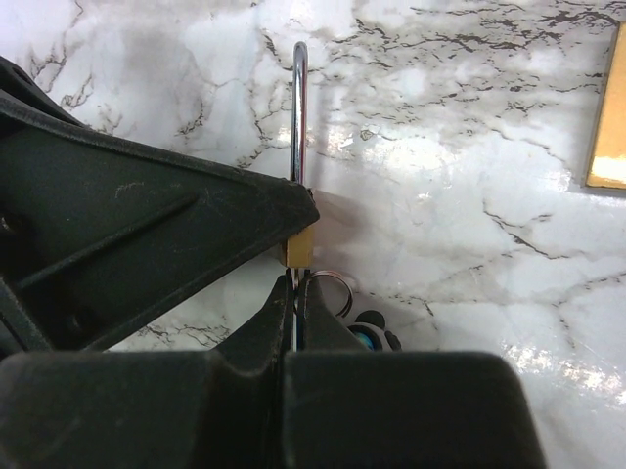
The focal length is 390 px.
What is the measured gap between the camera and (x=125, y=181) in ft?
0.348

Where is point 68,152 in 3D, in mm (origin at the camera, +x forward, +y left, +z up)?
(103, 67, 23)

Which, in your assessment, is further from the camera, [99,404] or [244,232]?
[244,232]

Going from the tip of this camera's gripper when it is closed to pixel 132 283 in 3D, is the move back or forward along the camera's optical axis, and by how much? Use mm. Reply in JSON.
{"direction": "back", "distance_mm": 41}

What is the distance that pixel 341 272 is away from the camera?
0.151 metres

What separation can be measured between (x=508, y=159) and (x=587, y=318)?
0.056m

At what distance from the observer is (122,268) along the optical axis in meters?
0.107

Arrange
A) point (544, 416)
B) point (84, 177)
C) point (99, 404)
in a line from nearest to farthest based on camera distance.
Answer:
point (99, 404), point (84, 177), point (544, 416)

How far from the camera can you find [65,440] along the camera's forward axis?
0.097ft

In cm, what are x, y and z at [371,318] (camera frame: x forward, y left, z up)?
(14.4, -2.1, -3.1)

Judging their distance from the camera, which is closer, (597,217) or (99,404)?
(99,404)

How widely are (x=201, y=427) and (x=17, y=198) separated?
0.328 feet

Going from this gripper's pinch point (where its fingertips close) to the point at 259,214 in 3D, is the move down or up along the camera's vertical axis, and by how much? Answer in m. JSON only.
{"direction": "up", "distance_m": 0.026}

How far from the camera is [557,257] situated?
121 mm

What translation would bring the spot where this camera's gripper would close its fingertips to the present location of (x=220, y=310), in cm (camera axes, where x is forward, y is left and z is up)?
(2.6, 3.7, -1.4)

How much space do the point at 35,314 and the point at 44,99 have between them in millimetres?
83

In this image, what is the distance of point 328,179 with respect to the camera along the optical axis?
15.1 cm

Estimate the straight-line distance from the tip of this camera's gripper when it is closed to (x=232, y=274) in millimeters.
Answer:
39

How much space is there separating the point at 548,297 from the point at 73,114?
0.241m

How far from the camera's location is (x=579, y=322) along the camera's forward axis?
120 mm

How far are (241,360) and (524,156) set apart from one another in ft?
0.355

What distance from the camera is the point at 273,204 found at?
0.375 ft

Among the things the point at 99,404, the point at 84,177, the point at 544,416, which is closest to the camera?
the point at 99,404

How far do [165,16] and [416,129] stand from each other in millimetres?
132

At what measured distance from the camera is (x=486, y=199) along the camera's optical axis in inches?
5.07

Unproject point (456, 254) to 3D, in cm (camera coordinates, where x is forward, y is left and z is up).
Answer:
(13.4, -4.9, -0.6)
